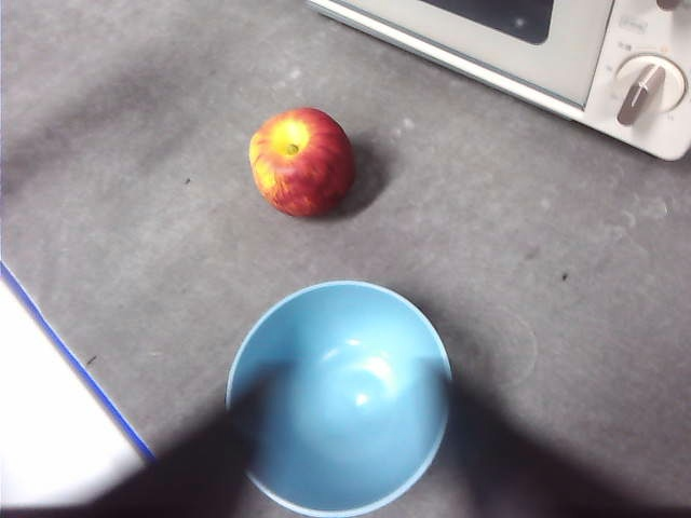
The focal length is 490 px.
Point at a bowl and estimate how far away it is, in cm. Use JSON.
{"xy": [349, 434], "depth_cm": 28.3}
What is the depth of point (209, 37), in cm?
48.7
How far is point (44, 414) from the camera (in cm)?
34.2
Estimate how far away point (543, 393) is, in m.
0.28
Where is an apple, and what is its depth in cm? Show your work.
Location: (300, 151)
Edge pixels: (290, 111), (314, 213)
Apparent span = √((314 − 290)² + (213 − 111)²) = 105 px
True span ≈ 7.2 cm
Depth = focal length × true span ÷ apparent span = 490 × 7.2 ÷ 105 = 33.6 cm
